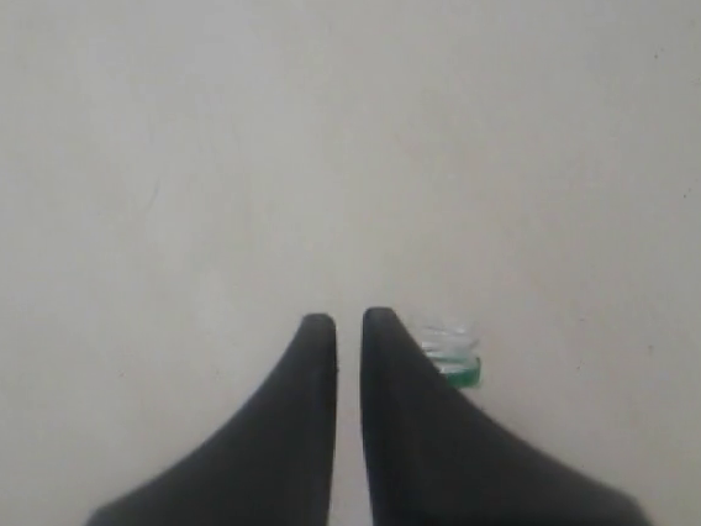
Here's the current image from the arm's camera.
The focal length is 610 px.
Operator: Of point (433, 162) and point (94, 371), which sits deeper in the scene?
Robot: point (94, 371)
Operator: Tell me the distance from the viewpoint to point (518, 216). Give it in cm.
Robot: about 20.8 cm
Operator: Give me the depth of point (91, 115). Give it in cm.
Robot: about 26.0 cm
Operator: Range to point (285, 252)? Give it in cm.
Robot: about 23.9 cm
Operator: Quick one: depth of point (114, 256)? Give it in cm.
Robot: about 26.4 cm
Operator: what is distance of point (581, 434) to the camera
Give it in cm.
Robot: about 21.1 cm
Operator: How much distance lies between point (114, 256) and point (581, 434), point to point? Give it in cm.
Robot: about 19.8 cm
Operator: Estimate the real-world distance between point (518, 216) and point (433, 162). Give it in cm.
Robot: about 3.5 cm
